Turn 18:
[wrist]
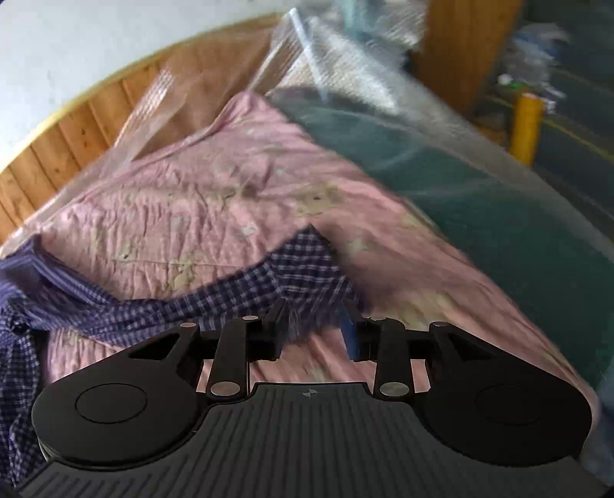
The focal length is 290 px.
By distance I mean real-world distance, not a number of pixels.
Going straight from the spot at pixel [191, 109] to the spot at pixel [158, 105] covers 77 mm.
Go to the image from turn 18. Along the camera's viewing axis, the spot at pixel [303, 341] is 221 mm out.
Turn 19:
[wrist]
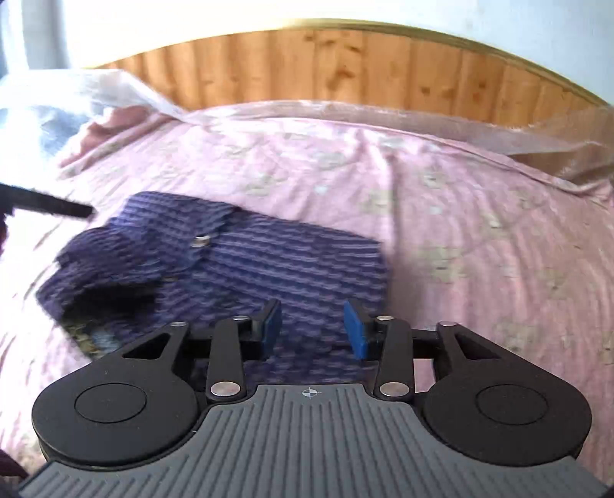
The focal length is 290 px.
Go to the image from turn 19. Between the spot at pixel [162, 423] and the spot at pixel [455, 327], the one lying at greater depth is the spot at pixel [455, 327].
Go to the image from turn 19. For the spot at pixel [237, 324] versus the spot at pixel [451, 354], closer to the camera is the spot at pixel [451, 354].
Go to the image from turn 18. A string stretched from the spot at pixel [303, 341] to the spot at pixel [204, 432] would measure 177 mm.
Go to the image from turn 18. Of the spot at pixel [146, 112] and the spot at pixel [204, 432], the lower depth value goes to the spot at pixel [204, 432].
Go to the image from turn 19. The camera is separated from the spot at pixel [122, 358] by 65 mm.
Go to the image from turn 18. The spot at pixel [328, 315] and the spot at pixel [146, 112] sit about 586 mm from each other.
